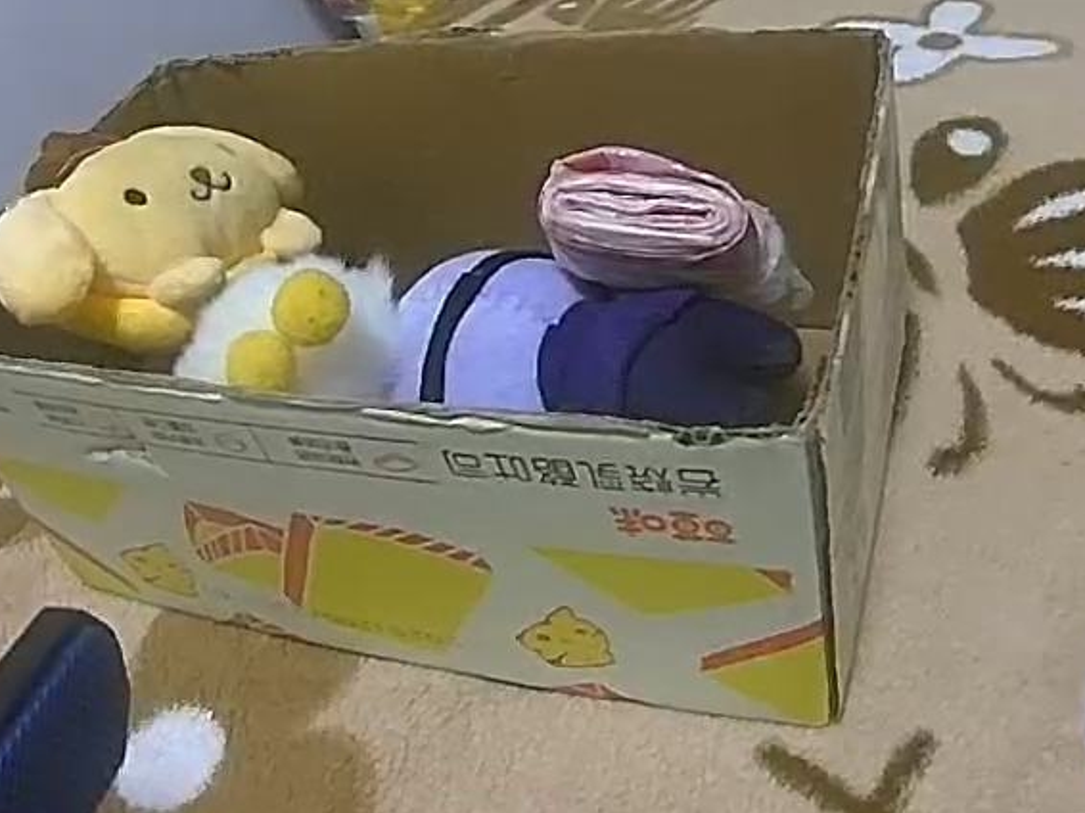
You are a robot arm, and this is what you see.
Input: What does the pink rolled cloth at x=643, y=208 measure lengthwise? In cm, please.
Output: 5.4 cm
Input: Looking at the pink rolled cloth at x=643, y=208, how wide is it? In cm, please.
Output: 2.6 cm
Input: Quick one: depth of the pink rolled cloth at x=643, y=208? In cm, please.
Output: 24.6 cm
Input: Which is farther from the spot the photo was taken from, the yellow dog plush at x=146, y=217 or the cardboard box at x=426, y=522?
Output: the yellow dog plush
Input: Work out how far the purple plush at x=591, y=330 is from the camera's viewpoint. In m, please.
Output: 0.249 m
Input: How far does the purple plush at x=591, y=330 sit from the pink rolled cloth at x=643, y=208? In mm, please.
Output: 28 mm
